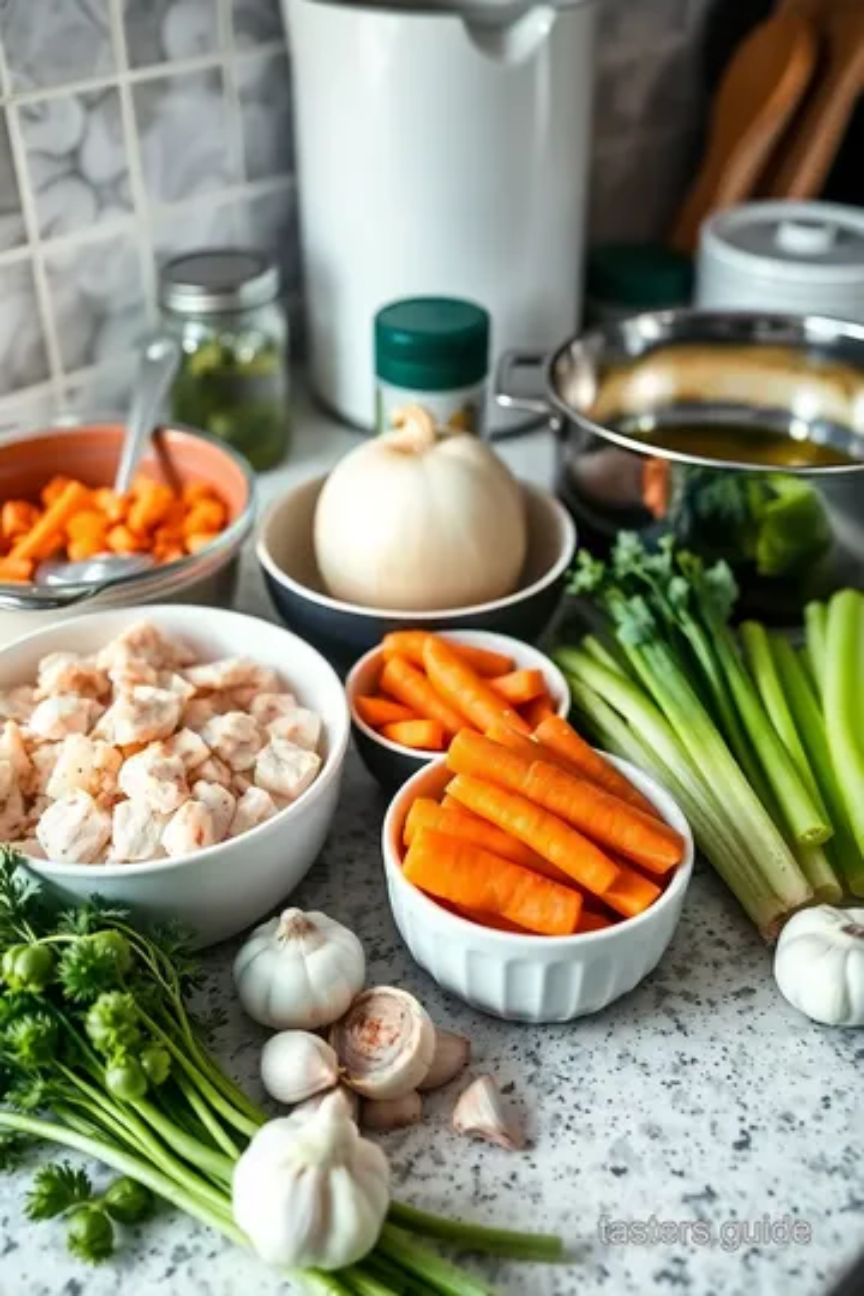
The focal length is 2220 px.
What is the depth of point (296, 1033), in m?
0.812
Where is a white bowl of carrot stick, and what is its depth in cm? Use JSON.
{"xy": [536, 872], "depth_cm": 83.9}
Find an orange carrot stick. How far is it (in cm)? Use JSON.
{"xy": [572, 802], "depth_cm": 85.2}
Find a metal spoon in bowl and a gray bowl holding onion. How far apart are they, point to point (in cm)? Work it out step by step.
Metal spoon in bowl: pixel (126, 471), depth ≈ 105.5 cm
Gray bowl holding onion: pixel (416, 550), depth ≈ 97.3 cm
Offset in the image plane ≈ 14.4 cm
Depth offset = 105.5 − 97.3 = 8.2 cm
Total distance = √(offset in the image plane² + depth offset²) = √(14.4² + 8.2²) = 16.6 cm
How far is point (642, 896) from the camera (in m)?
0.834
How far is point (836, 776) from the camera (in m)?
0.926
